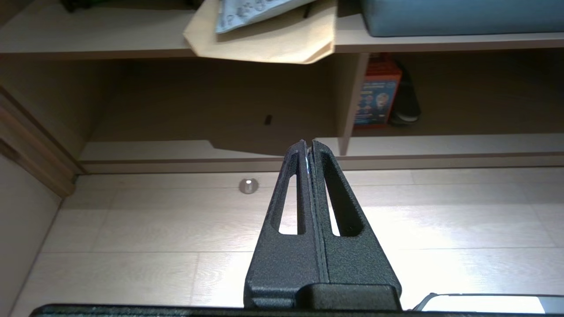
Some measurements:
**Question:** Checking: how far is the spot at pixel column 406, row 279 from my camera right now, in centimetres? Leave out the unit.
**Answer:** 70.4

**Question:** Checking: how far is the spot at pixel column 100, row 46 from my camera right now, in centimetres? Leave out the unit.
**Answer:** 58.5

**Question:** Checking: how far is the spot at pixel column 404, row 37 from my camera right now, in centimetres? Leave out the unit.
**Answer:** 56.8

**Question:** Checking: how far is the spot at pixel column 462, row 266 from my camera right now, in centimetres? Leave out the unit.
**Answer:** 71.9

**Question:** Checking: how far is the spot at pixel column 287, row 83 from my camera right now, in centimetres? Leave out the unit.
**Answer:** 103.9

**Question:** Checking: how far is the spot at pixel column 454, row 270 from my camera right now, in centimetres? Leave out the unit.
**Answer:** 71.4

